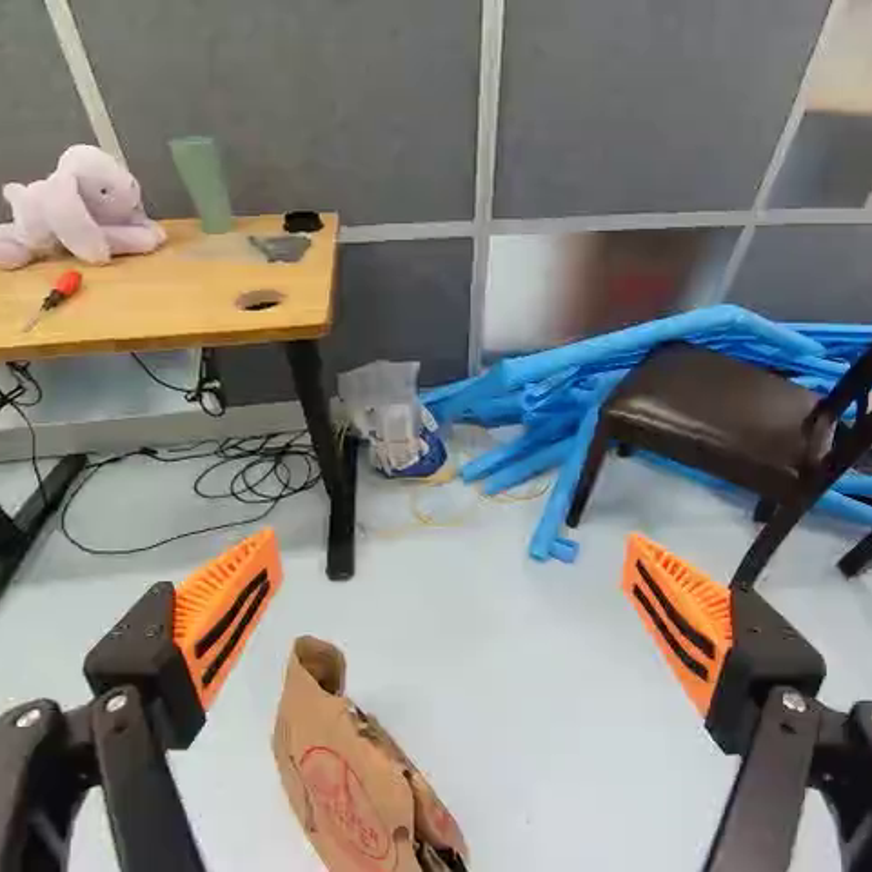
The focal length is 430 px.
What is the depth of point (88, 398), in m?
1.32
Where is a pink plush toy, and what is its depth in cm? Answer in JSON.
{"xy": [80, 208], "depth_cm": 73.4}
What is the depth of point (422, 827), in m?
0.52
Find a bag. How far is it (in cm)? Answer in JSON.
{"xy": [340, 787], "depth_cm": 62.8}
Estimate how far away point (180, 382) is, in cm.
134.6
